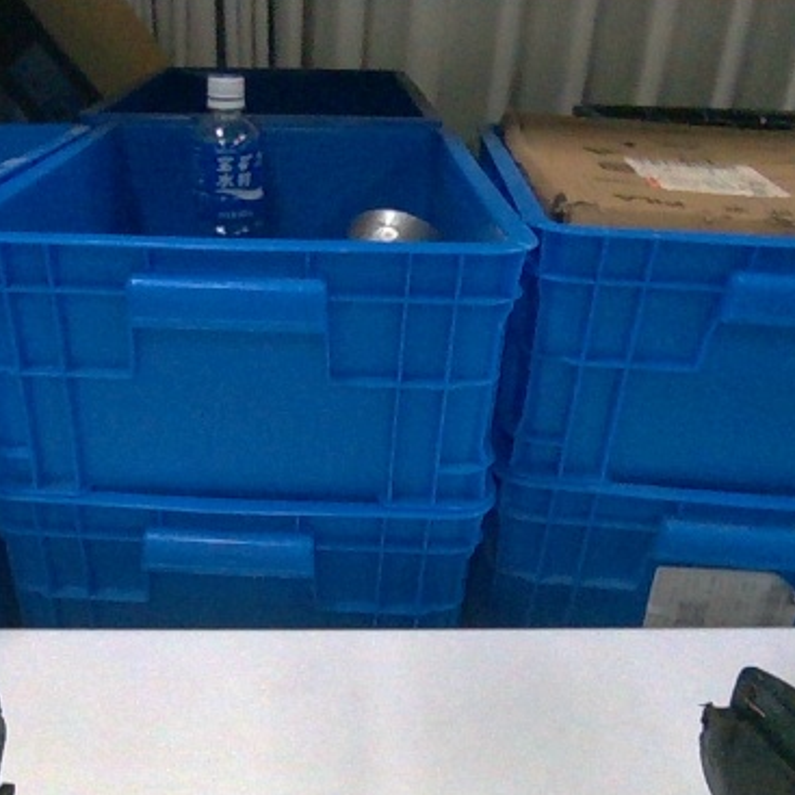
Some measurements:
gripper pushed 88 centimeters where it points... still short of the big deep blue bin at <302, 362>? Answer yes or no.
No
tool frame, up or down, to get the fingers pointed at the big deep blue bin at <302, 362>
Down
